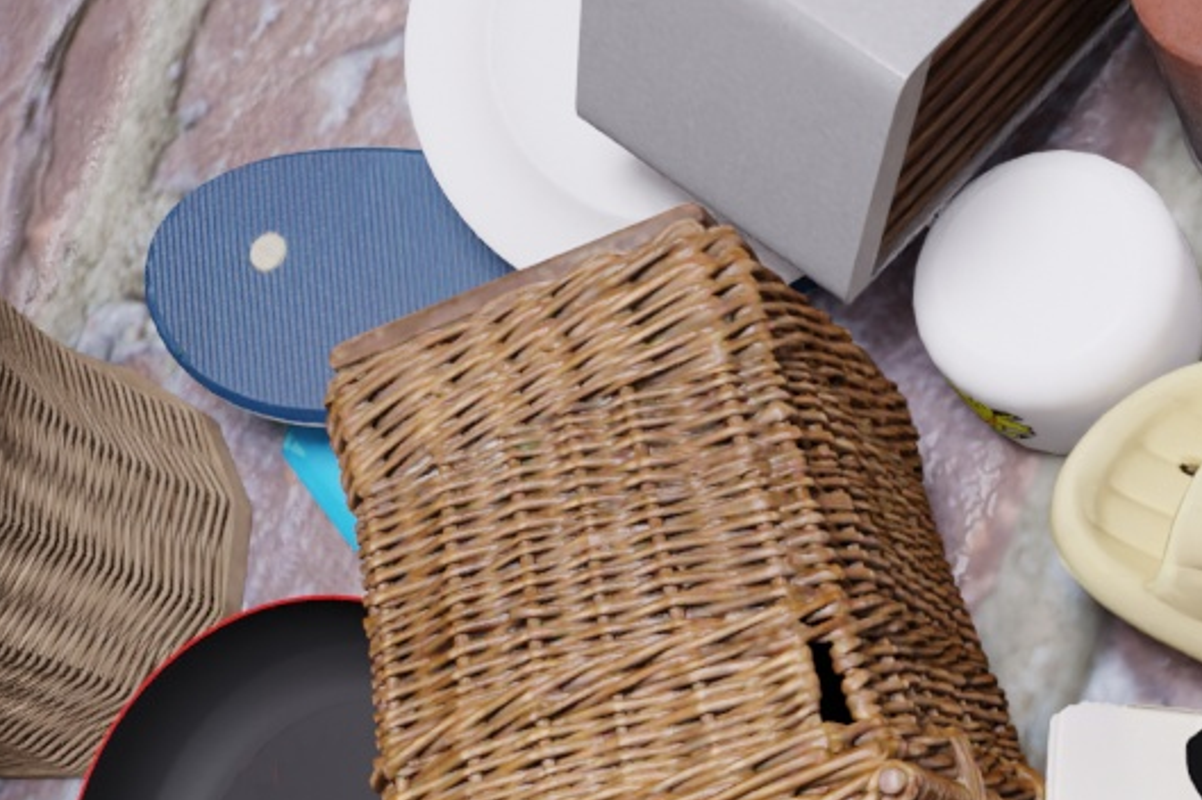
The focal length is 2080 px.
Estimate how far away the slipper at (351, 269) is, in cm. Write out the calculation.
Edge pixels: (172, 358), (424, 153)
True span across the view ≈ 13.0 cm
Span in pixels = sqrt((424 - 172)^2 + (358 - 153)^2) = 325 px
Depth = focal length * true span / span in pixels = 2080 * 13.0 / 325 = 83.2 cm
